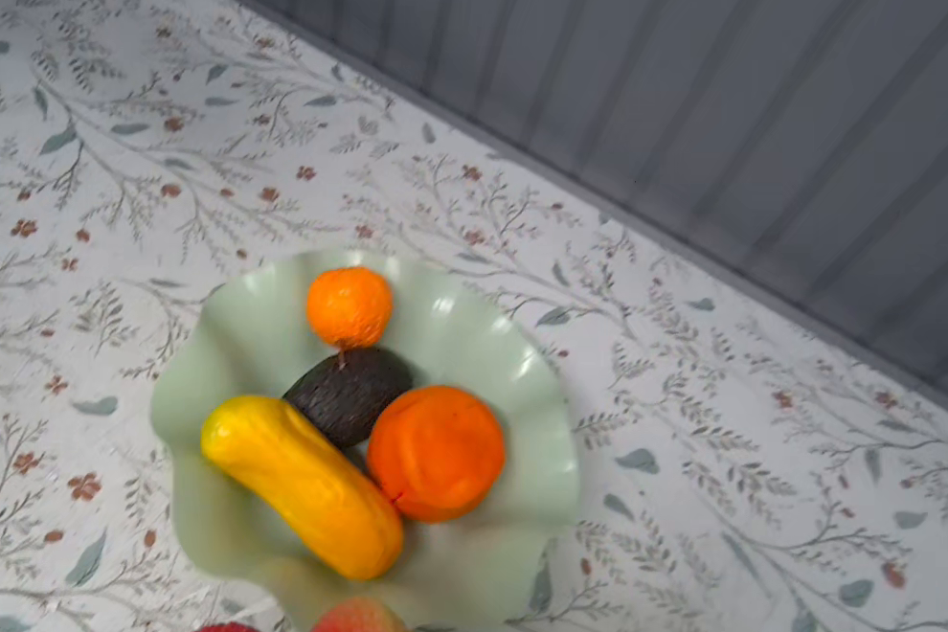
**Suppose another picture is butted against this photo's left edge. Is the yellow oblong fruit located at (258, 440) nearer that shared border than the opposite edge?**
Yes.

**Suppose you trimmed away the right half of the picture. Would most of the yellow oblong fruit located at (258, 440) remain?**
Yes.

